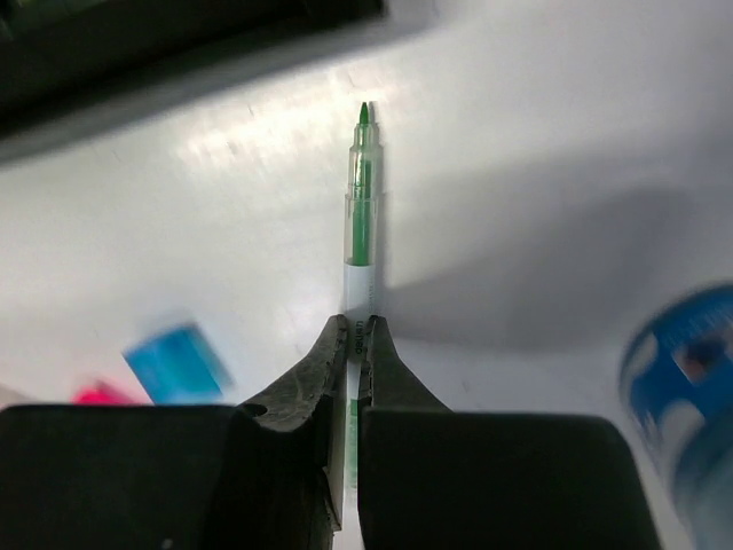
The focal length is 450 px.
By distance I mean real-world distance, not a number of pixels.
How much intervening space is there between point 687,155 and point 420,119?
71 mm

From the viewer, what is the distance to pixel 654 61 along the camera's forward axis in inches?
4.33

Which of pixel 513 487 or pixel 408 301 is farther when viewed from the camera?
pixel 408 301

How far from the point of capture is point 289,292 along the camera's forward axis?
0.154m

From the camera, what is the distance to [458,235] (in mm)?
135

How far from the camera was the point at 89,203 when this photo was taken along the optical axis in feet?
0.512

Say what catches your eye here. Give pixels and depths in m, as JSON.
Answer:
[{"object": "green pen", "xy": [362, 195], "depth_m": 0.131}]

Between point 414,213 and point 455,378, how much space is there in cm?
5.9

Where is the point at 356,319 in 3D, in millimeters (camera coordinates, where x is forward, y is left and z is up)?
(143, 6, -15)

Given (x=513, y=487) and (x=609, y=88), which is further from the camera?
(x=609, y=88)

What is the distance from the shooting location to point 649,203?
4.81 inches

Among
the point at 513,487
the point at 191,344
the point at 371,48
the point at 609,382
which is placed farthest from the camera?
the point at 191,344

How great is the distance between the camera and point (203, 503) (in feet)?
0.098

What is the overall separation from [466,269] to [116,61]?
0.347ft

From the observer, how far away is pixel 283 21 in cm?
9.3

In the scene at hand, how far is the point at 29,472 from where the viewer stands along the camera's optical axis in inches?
1.22

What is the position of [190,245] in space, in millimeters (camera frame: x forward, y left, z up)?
(154, 64, 9)

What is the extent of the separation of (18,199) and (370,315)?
0.135 m
